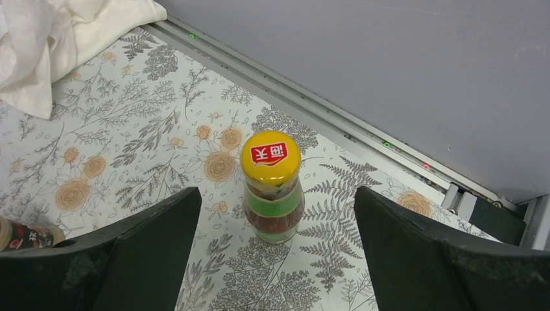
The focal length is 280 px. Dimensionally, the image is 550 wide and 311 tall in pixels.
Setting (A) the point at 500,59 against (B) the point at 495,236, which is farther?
(B) the point at 495,236

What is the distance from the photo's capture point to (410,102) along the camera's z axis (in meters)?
0.35

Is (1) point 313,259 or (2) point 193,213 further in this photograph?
(1) point 313,259

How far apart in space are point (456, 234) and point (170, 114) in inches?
14.64

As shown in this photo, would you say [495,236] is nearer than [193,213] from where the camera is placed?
No

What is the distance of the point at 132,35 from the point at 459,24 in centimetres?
44.6

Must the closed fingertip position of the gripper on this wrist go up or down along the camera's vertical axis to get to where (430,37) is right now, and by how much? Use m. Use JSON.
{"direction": "up", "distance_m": 0.137}

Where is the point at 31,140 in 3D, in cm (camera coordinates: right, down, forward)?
(-32.9, -2.4, 37.0)

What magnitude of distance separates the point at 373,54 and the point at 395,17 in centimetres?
5.2

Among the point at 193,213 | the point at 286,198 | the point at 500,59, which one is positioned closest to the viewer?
the point at 193,213

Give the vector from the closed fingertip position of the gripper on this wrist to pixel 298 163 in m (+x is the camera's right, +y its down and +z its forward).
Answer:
(0.012, -0.016, 0.001)

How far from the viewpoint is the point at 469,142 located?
34.4cm

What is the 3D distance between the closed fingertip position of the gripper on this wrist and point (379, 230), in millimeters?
57

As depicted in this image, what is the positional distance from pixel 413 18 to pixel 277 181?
0.23m

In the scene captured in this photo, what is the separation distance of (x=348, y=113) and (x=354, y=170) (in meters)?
0.12

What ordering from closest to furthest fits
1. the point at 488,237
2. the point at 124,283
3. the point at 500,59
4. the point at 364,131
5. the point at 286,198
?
the point at 124,283
the point at 286,198
the point at 500,59
the point at 488,237
the point at 364,131

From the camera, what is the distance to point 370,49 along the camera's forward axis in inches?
12.76

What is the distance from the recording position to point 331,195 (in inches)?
13.25

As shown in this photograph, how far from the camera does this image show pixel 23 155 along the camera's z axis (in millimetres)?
361

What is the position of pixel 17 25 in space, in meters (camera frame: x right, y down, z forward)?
(-0.309, -0.158, 0.330)

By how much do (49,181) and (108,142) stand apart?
83mm

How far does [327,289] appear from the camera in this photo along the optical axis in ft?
0.97

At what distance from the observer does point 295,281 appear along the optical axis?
0.30 meters

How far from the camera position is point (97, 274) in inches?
2.61

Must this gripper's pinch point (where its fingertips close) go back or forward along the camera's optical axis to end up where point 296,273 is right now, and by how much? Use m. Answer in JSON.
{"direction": "forward", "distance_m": 0.154}

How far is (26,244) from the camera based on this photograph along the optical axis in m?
0.27

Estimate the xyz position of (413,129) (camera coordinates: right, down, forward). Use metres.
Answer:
(0.187, -0.040, 0.384)
